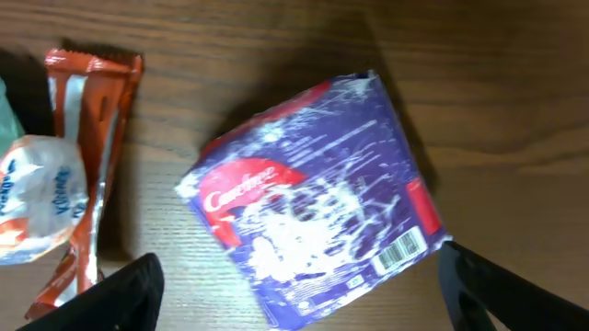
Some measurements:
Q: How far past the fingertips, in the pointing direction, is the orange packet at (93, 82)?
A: Estimated 10.4 cm.
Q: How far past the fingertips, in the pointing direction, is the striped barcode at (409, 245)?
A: Estimated 6.3 cm.
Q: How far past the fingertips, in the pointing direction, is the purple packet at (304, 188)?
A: Estimated 6.4 cm.
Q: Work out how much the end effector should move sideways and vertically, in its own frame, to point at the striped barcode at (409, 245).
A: To line the gripper up with the striped barcode at (409, 245) in its own frame, it should move 6.7 cm right and 4.0 cm down.
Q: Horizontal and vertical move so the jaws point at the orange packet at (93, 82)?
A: Needs 11.6 cm left and 4.3 cm up to point at the orange packet at (93, 82).
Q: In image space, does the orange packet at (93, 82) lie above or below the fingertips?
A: In the picture, the orange packet at (93, 82) is above the fingertips.
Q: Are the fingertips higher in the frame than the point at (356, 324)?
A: Yes.
